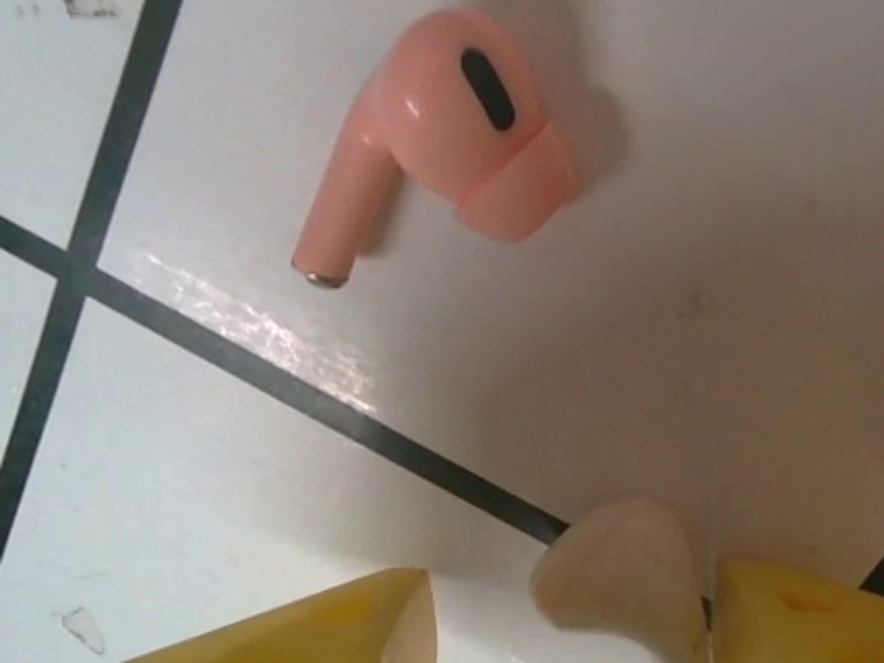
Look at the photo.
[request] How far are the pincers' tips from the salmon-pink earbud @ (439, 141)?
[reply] 5.4 cm
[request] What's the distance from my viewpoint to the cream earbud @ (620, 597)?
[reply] 9.3 cm
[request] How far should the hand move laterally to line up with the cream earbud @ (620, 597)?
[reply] right by 0.6 cm
